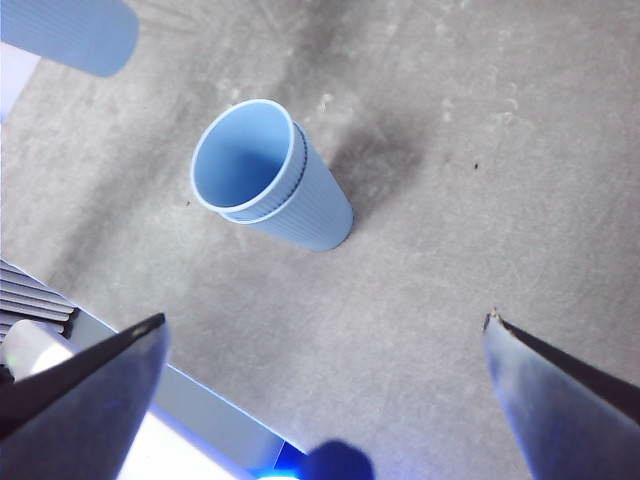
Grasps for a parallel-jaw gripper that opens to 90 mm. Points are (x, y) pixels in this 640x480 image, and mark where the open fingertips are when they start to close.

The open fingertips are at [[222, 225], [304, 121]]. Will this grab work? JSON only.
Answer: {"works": true}

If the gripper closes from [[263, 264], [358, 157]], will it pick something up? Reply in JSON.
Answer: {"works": false, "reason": "slips"}

